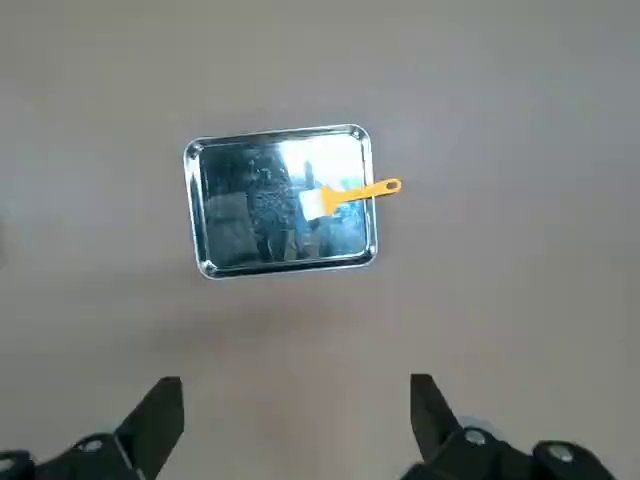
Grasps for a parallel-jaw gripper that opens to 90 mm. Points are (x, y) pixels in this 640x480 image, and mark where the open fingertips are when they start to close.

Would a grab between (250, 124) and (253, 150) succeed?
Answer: Yes

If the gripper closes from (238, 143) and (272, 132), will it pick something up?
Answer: No

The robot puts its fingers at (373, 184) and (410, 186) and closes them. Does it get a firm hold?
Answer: No

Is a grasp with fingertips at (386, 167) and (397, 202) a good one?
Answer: Yes

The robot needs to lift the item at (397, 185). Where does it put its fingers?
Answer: [[363, 179], [369, 204]]

